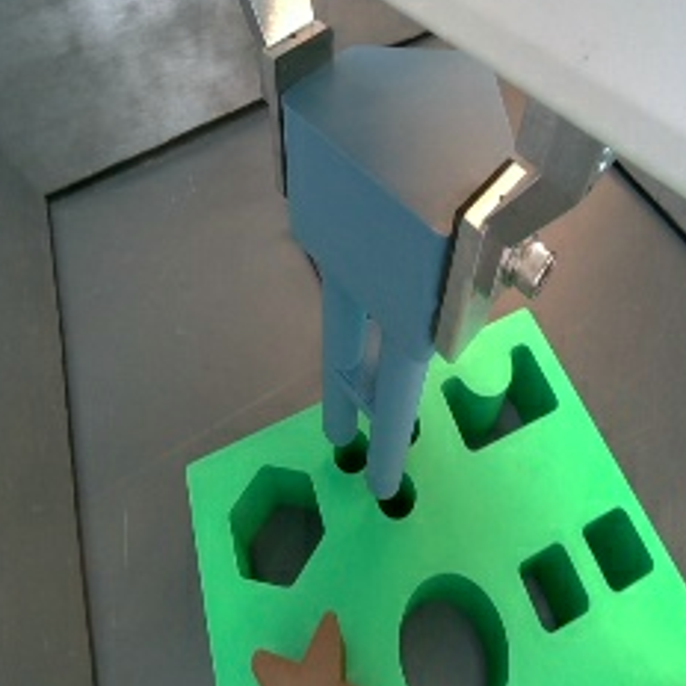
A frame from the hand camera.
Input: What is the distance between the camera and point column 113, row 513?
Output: About 313 mm from the camera.
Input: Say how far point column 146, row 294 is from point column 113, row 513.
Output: Close to 143 mm.
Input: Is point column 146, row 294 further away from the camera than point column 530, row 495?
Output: yes
